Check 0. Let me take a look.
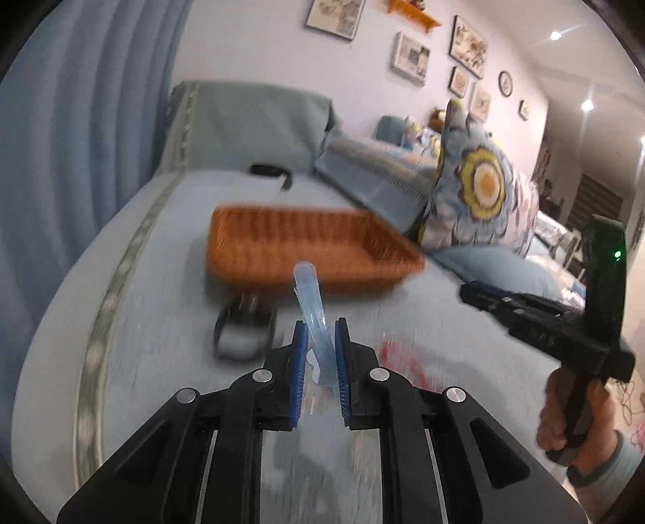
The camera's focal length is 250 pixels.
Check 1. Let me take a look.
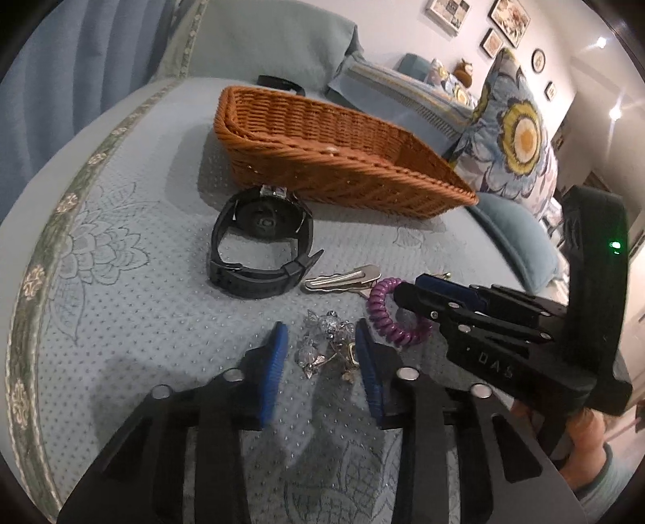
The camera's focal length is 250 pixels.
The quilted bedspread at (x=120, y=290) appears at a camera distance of 10.7 cm.
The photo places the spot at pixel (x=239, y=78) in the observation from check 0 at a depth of 94.8 cm.
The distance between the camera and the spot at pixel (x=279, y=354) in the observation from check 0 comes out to 9.4 cm.
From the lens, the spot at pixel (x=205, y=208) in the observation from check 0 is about 52.6 cm away.
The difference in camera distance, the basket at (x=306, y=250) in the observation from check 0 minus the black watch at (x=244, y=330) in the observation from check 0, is 15.6 cm.
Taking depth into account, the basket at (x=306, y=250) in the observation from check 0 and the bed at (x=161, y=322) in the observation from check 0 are 24.9 cm apart.
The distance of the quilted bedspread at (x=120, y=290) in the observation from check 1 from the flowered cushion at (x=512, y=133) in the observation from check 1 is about 63.4 cm.
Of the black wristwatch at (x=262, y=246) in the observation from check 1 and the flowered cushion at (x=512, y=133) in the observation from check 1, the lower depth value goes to the black wristwatch.
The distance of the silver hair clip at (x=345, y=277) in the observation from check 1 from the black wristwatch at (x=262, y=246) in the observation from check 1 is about 6.0 cm.
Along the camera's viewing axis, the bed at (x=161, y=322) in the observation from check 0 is 22.7 cm out.
